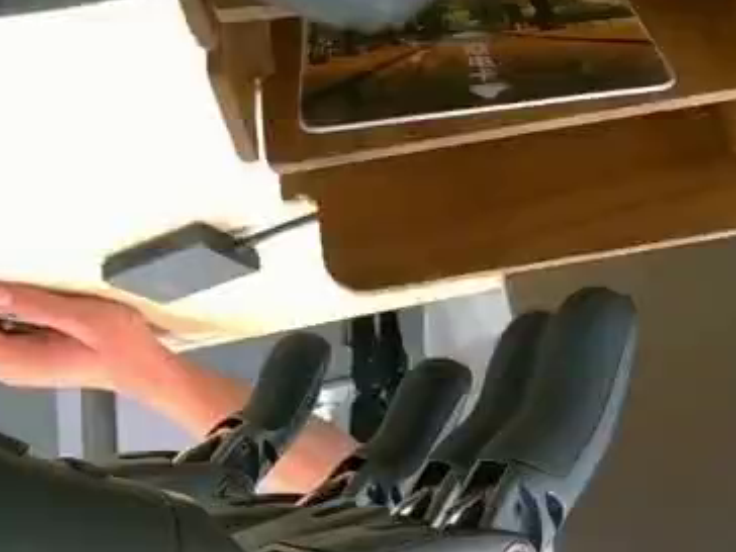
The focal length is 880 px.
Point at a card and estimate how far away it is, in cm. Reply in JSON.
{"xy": [544, 45], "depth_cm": 13.5}
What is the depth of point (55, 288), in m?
0.493
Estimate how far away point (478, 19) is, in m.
0.142
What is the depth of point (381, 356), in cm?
233.2
